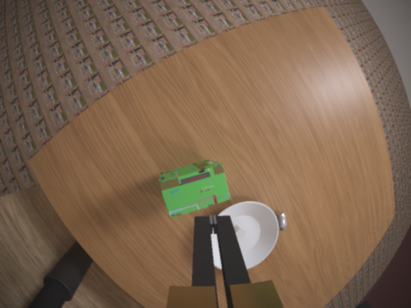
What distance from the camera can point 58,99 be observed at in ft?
3.51

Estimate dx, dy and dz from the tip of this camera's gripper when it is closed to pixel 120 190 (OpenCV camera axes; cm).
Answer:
(-16.7, 1.1, 16.8)

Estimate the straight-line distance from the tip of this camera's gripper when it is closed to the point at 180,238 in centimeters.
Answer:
23.1

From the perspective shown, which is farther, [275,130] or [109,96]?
[275,130]

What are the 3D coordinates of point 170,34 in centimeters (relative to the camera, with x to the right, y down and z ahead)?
(-27.7, -93.2, 122.5)

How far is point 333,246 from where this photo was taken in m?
0.45

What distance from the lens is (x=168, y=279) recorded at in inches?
13.74

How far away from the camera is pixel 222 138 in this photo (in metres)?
0.36

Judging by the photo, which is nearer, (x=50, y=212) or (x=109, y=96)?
(x=109, y=96)

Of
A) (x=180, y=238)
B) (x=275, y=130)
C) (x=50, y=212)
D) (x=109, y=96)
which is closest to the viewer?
(x=109, y=96)

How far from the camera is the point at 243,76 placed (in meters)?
0.37

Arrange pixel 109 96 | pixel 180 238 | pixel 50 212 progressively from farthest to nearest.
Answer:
1. pixel 50 212
2. pixel 180 238
3. pixel 109 96

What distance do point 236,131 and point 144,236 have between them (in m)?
0.28

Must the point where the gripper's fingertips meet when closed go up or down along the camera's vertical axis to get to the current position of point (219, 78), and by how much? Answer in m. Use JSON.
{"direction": "up", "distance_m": 0.213}

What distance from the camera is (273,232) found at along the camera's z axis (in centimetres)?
37.3

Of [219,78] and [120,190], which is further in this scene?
[219,78]

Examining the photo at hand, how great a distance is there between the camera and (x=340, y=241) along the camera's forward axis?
45.6 centimetres

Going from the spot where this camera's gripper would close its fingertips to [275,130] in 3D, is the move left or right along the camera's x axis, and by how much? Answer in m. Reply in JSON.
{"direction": "right", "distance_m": 0.147}

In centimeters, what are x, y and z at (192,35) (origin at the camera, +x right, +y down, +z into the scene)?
(-9.8, -93.0, 126.1)

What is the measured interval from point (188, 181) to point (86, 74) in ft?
4.52

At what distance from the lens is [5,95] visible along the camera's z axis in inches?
36.46

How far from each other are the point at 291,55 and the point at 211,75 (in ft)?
0.75

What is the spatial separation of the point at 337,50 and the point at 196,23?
121.1 centimetres

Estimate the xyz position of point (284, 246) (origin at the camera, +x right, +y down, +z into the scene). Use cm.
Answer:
(20.1, 23.5, 40.4)

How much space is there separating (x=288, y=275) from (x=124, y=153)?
0.53 m

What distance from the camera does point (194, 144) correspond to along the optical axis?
351 mm

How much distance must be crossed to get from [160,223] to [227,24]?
159.6cm
